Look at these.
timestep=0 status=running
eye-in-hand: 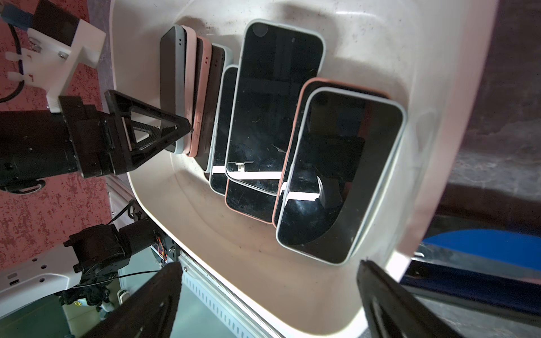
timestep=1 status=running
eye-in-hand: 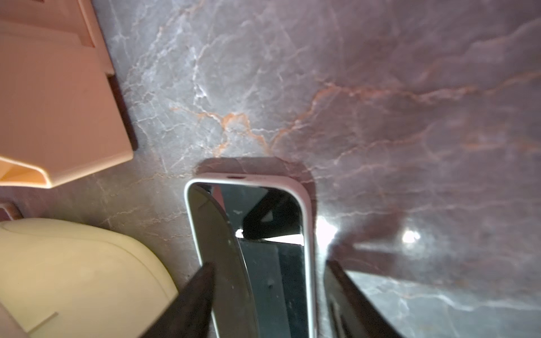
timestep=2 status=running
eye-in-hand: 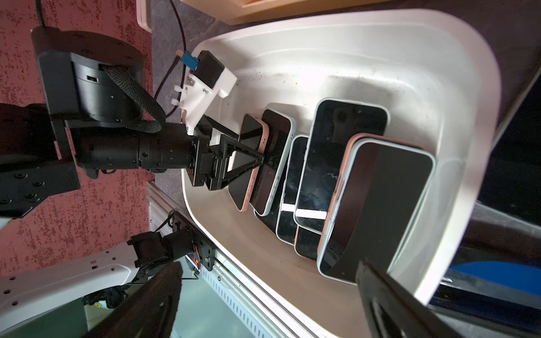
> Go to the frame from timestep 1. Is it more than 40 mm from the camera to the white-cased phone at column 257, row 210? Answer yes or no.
Yes
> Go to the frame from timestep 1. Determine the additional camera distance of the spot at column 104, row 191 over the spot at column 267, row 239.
66 mm
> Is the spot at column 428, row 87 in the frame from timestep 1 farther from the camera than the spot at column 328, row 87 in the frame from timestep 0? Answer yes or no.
No
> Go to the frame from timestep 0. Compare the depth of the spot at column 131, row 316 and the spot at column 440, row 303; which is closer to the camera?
The spot at column 131, row 316
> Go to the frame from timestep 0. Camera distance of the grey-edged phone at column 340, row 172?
166 mm
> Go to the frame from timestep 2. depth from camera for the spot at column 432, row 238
144 mm
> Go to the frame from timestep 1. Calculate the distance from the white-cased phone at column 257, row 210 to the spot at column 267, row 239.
17 mm
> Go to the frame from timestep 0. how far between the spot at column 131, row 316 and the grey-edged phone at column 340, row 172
156 mm
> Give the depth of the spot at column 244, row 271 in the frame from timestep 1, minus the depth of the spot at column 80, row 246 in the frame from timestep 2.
-483 mm
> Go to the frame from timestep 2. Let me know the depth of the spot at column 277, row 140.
280 mm
